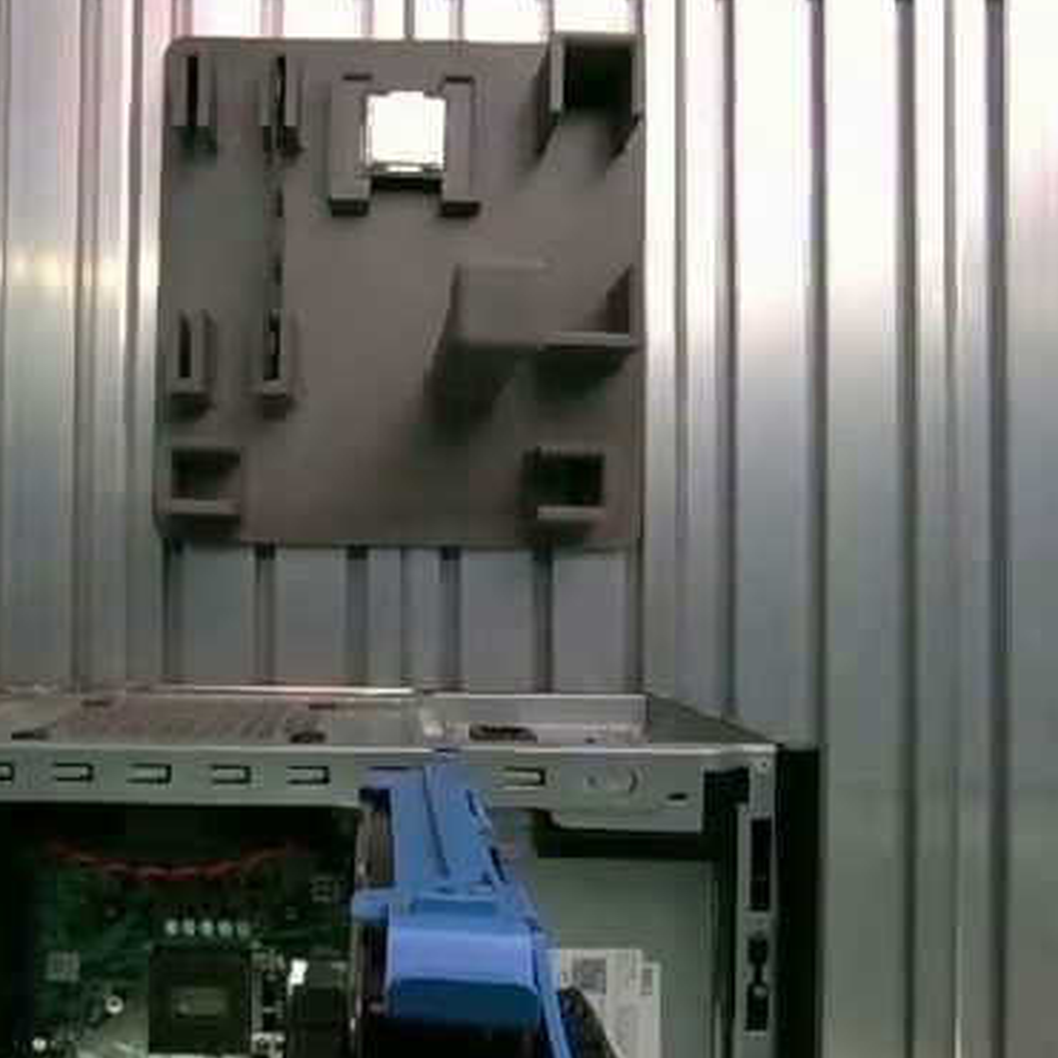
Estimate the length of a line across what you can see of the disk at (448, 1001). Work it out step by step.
True span ≈ 2.3 cm
Edge pixels: (362, 1002), (559, 1000)
Span in the image = √((559 − 362)² + (1002 − 1000)²) = 197 px
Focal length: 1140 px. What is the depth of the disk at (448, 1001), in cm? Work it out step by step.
Distance = focal length × true span ÷ span in the image = 1140 × 2.3 ÷ 197 = 13.3 cm
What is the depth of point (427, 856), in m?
0.180
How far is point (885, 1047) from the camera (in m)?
0.485
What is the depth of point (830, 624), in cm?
48.7
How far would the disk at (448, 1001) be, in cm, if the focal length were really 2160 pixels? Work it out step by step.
Distance = focal length × true span ÷ span in the image = 2160 × 2.3 ÷ 197 = 25.2 cm
